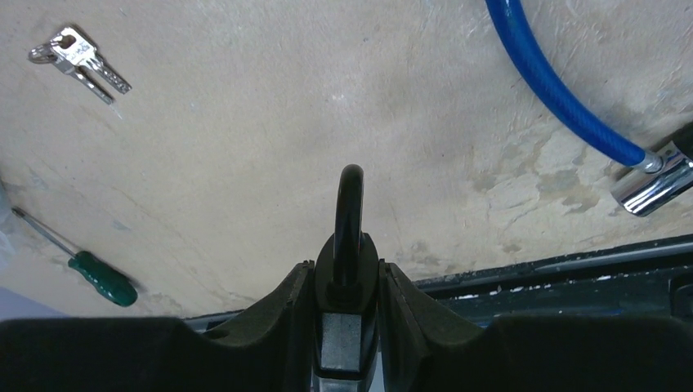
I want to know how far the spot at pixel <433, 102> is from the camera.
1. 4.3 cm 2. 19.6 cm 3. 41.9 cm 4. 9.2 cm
2
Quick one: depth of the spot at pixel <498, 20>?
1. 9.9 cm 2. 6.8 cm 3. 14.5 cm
3
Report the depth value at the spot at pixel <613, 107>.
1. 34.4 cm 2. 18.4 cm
2
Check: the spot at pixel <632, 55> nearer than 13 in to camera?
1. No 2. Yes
2
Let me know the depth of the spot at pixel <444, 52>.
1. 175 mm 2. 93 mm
1
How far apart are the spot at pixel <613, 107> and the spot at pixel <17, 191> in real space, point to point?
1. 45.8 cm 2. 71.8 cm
1
